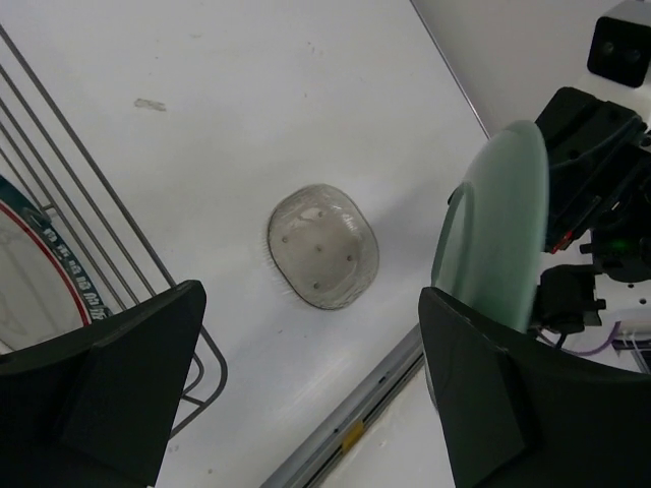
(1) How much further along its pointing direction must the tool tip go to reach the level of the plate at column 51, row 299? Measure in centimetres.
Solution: ~8.6 cm
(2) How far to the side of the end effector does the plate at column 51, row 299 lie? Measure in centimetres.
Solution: 21.5 cm left
